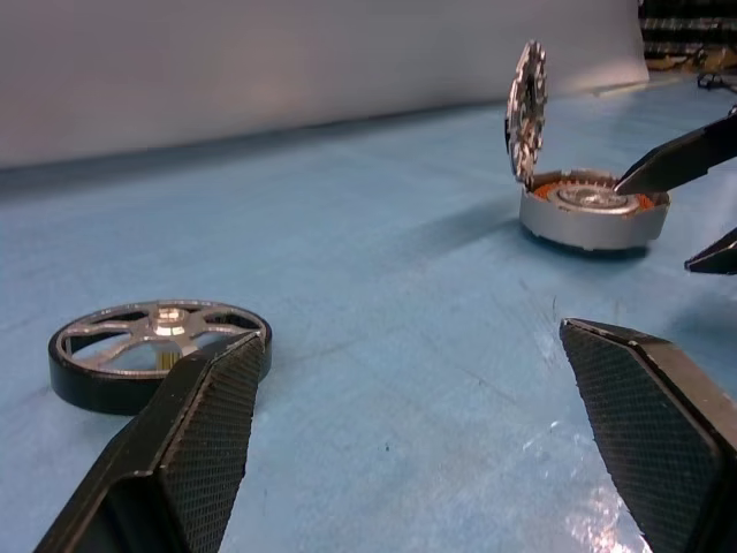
> Distance of the surface at (x=431, y=308) relative to the surface at (x=670, y=417)?
1. 7.4 inches 2. 13.2 inches
1. 7.4 inches
> Find the real distance, not the image one, between the surface at (x=166, y=406) and the surface at (x=116, y=197).
1. 23.9 inches 2. 6.3 inches 3. 9.9 inches 4. 15.4 inches
4. 15.4 inches
> Depth of the surface at (x=318, y=237) from the viewer?
1. 6.2 inches 2. 2.9 inches 3. 27.4 inches 4. 13.0 inches
4. 13.0 inches
> Give the range difference of the surface at (x=116, y=197) relative to the surface at (x=670, y=417).
1. 13.0 inches 2. 6.4 inches
1. 13.0 inches
> How far into the scene is the surface at (x=313, y=464), counting from the camera?
1. 3.0 inches 2. 4.4 inches 3. 6.6 inches
3. 6.6 inches
> Is the surface at (x=431, y=308) more than 4.2 inches from where the picture was taken?
1. No 2. Yes
2. Yes
> Has the surface at (x=166, y=406) got more than 2 inches of space between it and the camera?
1. Yes 2. No
1. Yes
